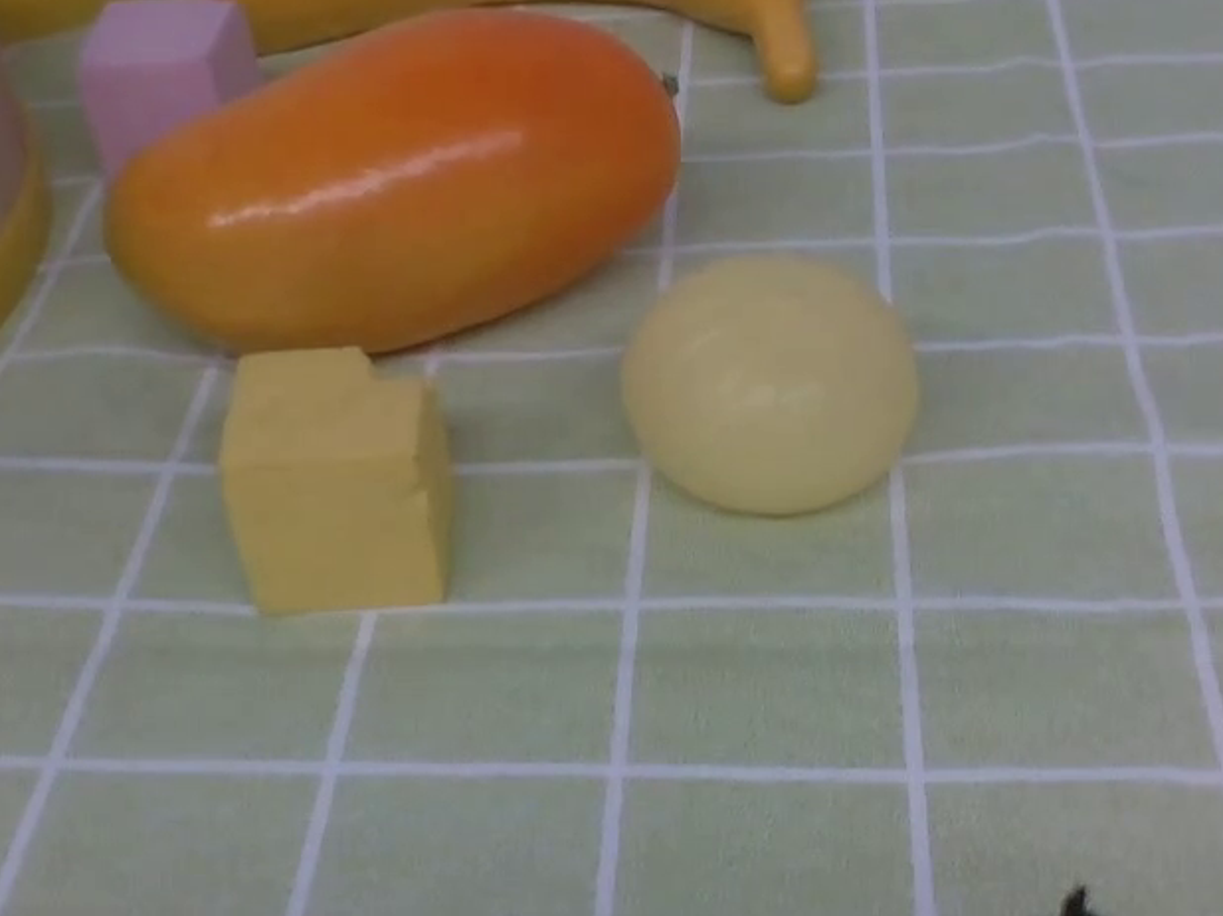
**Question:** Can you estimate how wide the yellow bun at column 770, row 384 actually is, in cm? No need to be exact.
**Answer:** 5

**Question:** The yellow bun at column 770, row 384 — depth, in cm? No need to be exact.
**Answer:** 32

